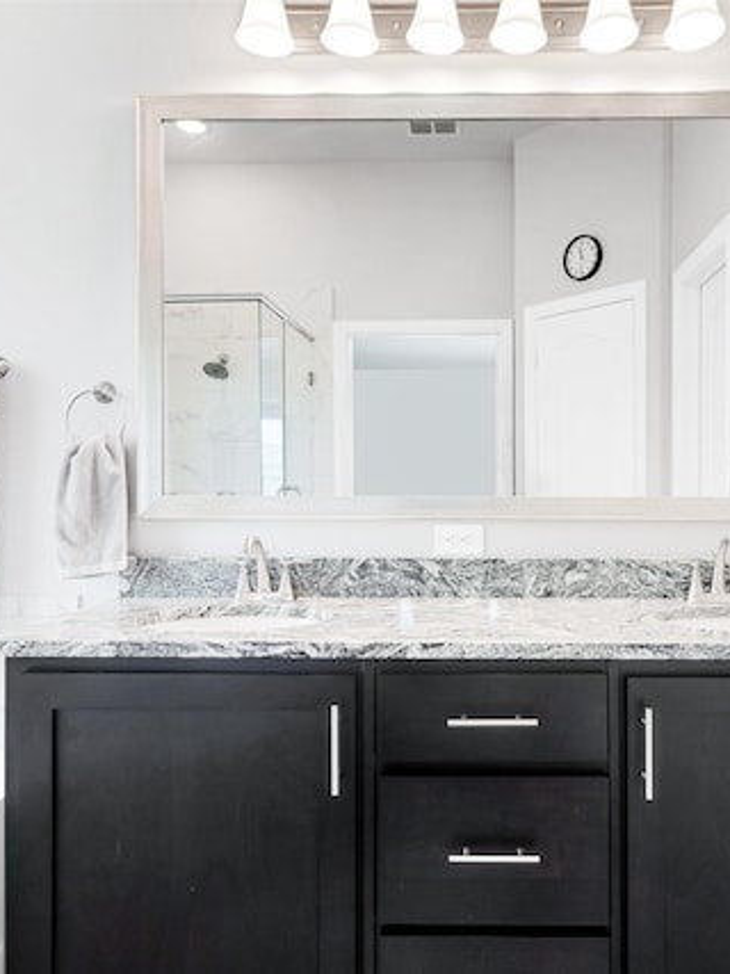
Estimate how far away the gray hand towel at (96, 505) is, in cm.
197.4
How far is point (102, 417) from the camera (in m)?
2.059
